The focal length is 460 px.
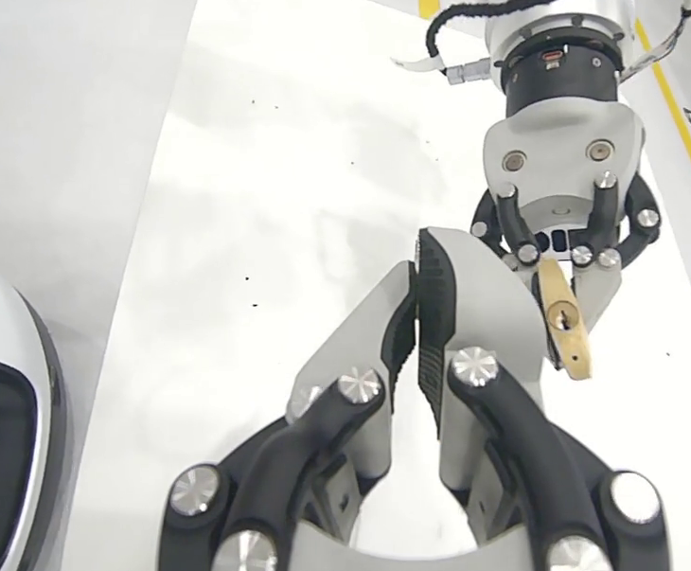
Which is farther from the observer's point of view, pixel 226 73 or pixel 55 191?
pixel 55 191

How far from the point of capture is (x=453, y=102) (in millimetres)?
492

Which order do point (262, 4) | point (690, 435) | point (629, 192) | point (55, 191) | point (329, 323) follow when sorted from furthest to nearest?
1. point (55, 191)
2. point (262, 4)
3. point (690, 435)
4. point (329, 323)
5. point (629, 192)

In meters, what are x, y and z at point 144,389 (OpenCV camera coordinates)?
(-0.130, 0.068, 0.309)

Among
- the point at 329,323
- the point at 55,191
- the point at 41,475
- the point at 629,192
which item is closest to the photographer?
the point at 629,192

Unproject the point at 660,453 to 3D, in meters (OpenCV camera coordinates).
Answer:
(0.290, 0.155, 0.384)

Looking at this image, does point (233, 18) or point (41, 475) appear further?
point (41, 475)

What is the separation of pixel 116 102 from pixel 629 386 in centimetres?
131.9

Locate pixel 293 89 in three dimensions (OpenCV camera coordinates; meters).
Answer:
(-0.048, -0.192, 0.434)

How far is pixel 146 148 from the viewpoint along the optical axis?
1196 mm

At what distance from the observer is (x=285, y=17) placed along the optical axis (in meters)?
0.461

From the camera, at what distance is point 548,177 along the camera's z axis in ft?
0.673

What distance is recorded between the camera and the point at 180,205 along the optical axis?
0.362 metres

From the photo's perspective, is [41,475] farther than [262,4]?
Yes

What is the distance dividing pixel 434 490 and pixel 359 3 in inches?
20.24

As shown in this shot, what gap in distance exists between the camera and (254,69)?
0.428 m

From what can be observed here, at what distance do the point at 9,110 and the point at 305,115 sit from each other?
41.66 inches

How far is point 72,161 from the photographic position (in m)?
1.105

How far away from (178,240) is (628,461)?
16.51 inches

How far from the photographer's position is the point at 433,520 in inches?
12.44

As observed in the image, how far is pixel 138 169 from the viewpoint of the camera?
45.64 inches

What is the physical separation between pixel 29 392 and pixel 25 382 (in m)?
0.015

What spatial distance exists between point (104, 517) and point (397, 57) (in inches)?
19.48
